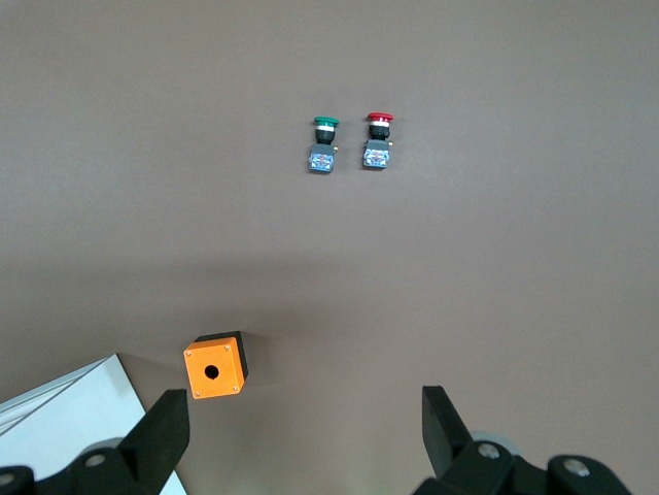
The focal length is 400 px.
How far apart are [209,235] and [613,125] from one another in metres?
0.640

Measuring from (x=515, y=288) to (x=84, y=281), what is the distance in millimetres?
693

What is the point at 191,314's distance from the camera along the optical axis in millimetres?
647

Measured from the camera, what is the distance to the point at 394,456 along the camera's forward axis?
672mm

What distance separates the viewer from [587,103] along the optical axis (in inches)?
23.28

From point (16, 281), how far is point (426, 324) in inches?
26.40

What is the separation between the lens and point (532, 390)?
0.651 meters

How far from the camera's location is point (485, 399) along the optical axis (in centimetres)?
65.5

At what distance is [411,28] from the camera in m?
0.583

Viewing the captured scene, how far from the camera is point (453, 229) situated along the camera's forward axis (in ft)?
2.035

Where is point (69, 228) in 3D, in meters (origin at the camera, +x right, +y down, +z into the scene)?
(-0.420, -0.033, 0.632)

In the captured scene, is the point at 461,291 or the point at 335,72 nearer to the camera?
the point at 335,72

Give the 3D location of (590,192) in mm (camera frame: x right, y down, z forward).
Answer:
(398, -87, 608)

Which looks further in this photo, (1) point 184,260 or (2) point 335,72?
(1) point 184,260

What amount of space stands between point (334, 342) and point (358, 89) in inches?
15.64

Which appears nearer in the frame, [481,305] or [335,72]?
[335,72]

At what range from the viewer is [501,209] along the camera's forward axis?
24.21 inches

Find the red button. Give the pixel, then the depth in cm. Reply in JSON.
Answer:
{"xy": [376, 141], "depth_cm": 58.2}
